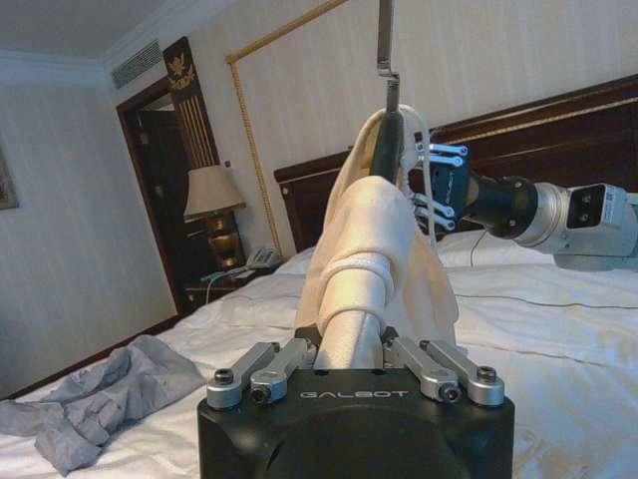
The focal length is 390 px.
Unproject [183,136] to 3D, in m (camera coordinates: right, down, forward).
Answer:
(-1.070, -0.847, 3.059)

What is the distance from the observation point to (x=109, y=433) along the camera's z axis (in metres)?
0.914

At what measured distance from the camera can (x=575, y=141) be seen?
5.386ft

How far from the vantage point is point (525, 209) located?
39.9cm

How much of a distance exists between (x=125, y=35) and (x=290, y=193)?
196.8cm

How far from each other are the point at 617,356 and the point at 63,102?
12.816 ft

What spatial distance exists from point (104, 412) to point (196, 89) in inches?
98.28

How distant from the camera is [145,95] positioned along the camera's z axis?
3237mm

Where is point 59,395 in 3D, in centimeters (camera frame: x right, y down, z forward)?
(-68.1, 39.3, 101.4)

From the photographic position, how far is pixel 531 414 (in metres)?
0.714

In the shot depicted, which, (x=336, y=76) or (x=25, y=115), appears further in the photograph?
(x=25, y=115)

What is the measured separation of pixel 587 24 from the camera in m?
1.554

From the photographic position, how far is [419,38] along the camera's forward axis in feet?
6.298

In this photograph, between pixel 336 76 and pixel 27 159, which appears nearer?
pixel 336 76

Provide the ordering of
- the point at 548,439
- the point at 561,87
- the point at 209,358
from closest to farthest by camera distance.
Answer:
the point at 548,439
the point at 209,358
the point at 561,87

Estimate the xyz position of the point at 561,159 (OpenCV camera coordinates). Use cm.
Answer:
(104.2, -37.0, 168.7)

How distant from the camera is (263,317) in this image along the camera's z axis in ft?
4.921

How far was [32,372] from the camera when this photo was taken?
9.532 feet

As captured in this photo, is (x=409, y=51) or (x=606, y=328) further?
(x=409, y=51)

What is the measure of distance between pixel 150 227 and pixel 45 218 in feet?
2.833

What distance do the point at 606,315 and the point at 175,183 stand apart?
3.505 meters

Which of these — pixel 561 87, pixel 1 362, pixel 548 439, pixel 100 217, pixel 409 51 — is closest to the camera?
pixel 548 439

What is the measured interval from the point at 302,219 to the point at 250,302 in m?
1.035
